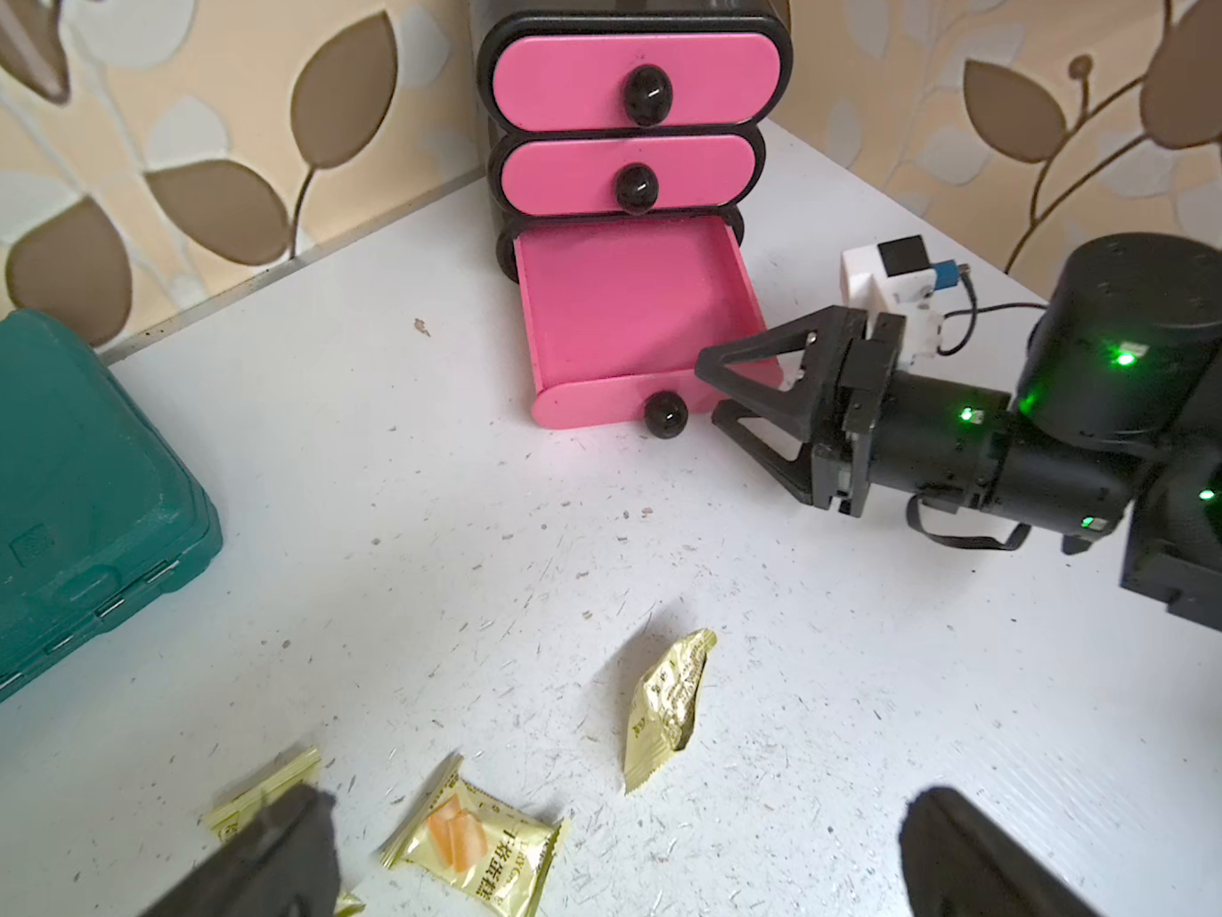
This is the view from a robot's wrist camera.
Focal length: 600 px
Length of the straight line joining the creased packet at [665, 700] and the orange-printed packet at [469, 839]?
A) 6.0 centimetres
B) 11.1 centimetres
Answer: B
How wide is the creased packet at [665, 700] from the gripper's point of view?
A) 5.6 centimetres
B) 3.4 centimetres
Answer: B
